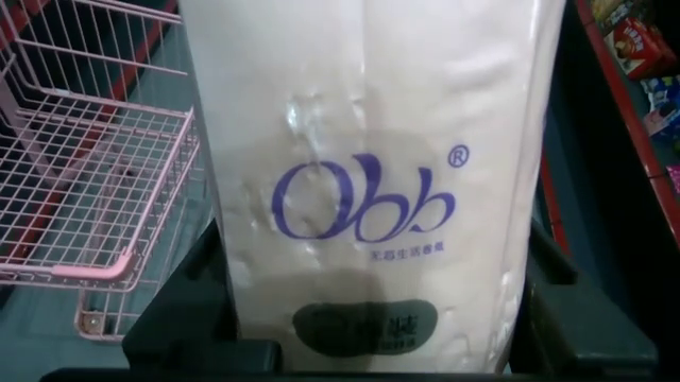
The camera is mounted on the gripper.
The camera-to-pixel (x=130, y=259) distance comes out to 44.3 centimeters.
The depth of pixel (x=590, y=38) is 123.4 centimeters.
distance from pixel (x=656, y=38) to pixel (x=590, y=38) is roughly 18.1 centimeters
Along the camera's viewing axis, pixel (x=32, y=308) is 98.5 centimeters out.
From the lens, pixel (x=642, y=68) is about 108.3 centimeters away.
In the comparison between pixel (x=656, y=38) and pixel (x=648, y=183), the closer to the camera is pixel (x=648, y=183).
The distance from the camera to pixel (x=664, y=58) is 104.6 centimeters.
